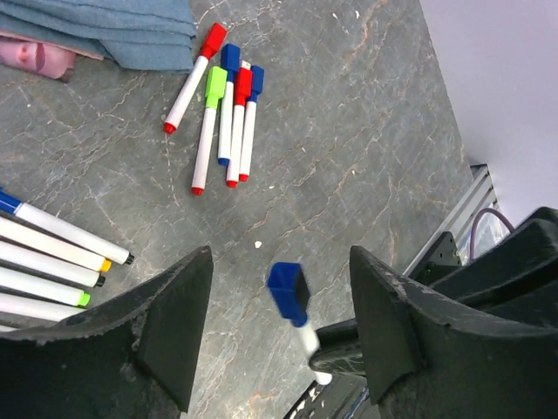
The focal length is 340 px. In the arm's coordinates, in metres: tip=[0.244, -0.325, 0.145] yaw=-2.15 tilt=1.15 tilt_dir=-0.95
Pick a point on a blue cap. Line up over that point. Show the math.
Blue cap: at (288, 285)
Going straight down, the gripper lands at: (167, 255)
Error right in the image: about -0.006 m (measured in the arm's xy plane; from this camera angle, the point appears right of the landing spot)
Error up in the image: about -0.013 m
Image right, in the arm's axes = (cos(yaw), sin(yaw)) = (cos(-2.15), sin(-2.15)) = (-0.547, -0.837)
Image up, in the arm's axes = (-sin(yaw), cos(yaw)) = (0.837, -0.547)
Move = error right * image right + error up * image up = -0.006 * (-0.547, -0.837) + (-0.013) * (0.837, -0.547) = (-0.008, 0.012) m
Target = tip + move = (0.244, -0.325) + (-0.008, 0.012) = (0.236, -0.313) m
Distance to move = sqrt((-0.008)^2 + 0.012^2) = 0.014 m
Already lined up (within 0.02 m)? 0.014 < 0.02, so yes
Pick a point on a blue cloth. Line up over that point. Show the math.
Blue cloth: at (146, 35)
Going straight down, the gripper lands at: (167, 255)
Error right in the image: about -0.033 m
Error up in the image: about 0.145 m
Image right, in the arm's axes = (cos(yaw), sin(yaw)) = (cos(-2.15), sin(-2.15)) = (-0.547, -0.837)
Image up, in the arm's axes = (-sin(yaw), cos(yaw)) = (0.837, -0.547)
Move = error right * image right + error up * image up = -0.033 * (-0.547, -0.837) + 0.145 * (0.837, -0.547) = (0.139, -0.052) m
Target = tip + move = (0.244, -0.325) + (0.139, -0.052) = (0.383, -0.377) m
Distance to move = sqrt(0.139^2 + (-0.052)^2) = 0.148 m
Already lined up (within 0.02 m)? 0.148 >= 0.02, so no
